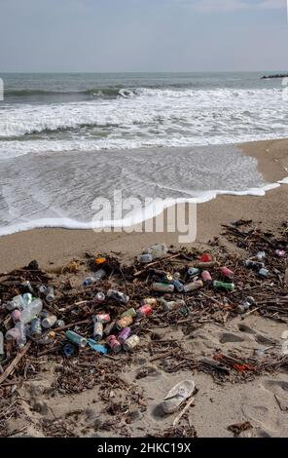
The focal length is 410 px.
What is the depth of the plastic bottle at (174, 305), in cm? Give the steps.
Edge pixels: (160, 303), (185, 304)
Real span ≈ 19.3 cm
Apparent span = √((185 − 160)² + (304 − 303)²) = 25 px
Depth = focal length × real span ÷ apparent span = 410 × 19.3 ÷ 25 = 316.5 cm
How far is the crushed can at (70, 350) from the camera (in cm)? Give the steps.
Edge pixels: (69, 342), (69, 357)
Real span ≈ 9.8 cm
Apparent span = 357 − 342 = 15 px
Depth = focal length × real span ÷ apparent span = 410 × 9.8 ÷ 15 = 267.9 cm
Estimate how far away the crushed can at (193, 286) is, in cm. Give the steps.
Edge pixels: (183, 290), (203, 282)
Real span ≈ 17.9 cm
Apparent span = √((203 − 183)² + (290 − 282)²) = 22 px
Depth = focal length × real span ÷ apparent span = 410 × 17.9 ÷ 22 = 333.6 cm
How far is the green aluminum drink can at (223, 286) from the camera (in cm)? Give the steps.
Edge pixels: (212, 284), (234, 287)
Real span ≈ 18.9 cm
Apparent span = √((234 − 212)² + (287 − 284)²) = 22 px
Depth = focal length × real span ÷ apparent span = 410 × 18.9 ÷ 22 = 352.2 cm
